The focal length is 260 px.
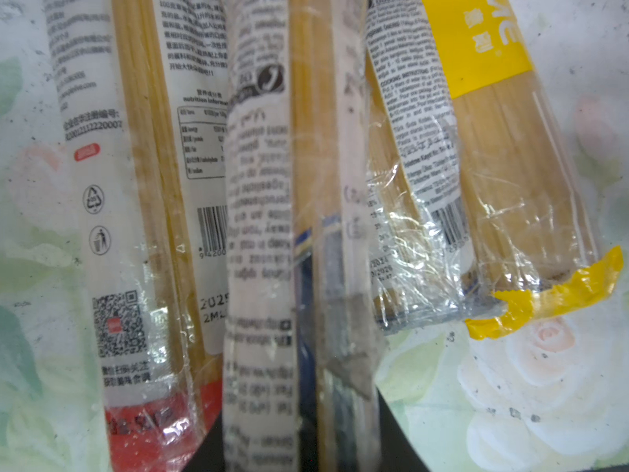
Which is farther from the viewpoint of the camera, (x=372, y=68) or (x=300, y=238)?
(x=372, y=68)

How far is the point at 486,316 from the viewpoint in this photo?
13.4 centimetres

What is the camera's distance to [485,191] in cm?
13.9

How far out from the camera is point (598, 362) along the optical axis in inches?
7.22

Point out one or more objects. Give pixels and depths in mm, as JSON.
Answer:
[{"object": "red-ended pack", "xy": [133, 245], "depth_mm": 105}]

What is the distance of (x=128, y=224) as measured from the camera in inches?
4.12

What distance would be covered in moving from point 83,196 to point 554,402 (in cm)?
27.8

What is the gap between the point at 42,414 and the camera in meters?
0.124

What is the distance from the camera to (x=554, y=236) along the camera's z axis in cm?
13.8

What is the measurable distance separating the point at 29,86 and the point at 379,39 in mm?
174

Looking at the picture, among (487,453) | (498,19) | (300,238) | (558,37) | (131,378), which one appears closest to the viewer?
(300,238)

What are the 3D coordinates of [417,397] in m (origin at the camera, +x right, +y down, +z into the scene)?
(0.060, 0.088, 0.160)

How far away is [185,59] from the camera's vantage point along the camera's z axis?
10.8 cm

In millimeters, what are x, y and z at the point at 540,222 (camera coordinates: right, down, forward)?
(113, -6, 137)

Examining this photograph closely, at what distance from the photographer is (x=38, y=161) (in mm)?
127

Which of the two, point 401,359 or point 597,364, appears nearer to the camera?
point 401,359

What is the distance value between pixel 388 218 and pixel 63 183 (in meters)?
0.162

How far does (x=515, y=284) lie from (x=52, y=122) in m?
0.248
